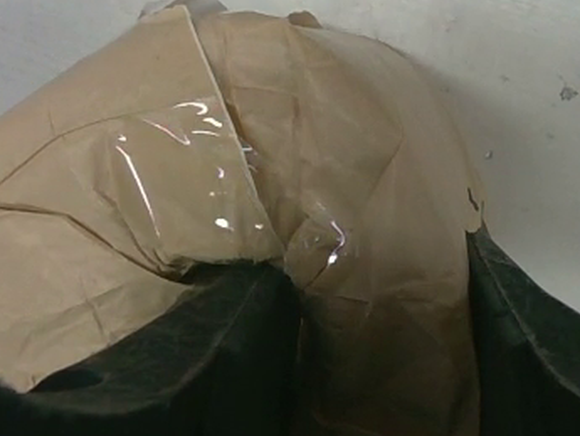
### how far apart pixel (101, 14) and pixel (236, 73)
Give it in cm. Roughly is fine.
15 centimetres

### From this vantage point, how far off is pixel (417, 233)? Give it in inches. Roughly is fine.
4 inches

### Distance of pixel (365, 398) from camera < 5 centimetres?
No

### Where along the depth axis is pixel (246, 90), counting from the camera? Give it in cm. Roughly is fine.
11 centimetres

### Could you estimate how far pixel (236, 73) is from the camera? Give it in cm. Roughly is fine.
11 centimetres

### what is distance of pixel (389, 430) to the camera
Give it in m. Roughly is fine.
0.11 metres

